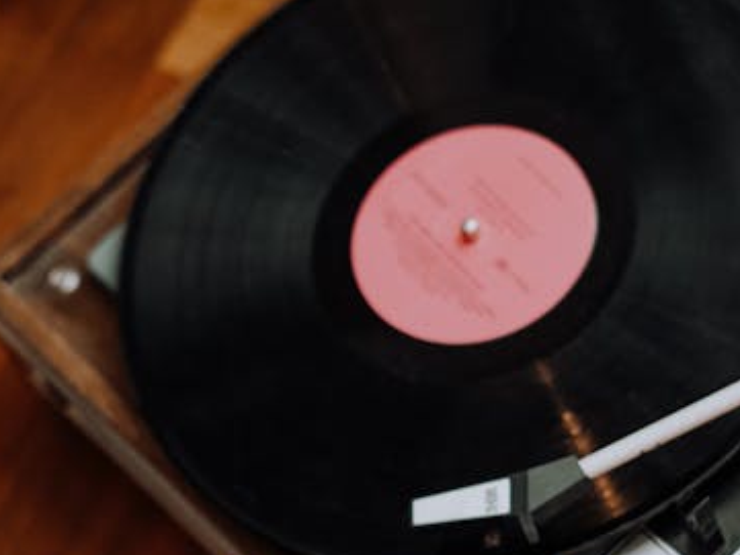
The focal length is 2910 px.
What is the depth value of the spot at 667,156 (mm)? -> ~1138 mm
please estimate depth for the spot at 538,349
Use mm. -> ~1123 mm
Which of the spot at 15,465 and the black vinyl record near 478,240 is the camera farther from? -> the spot at 15,465
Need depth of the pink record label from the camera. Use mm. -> ~1151 mm
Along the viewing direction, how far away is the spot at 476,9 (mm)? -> ~1197 mm
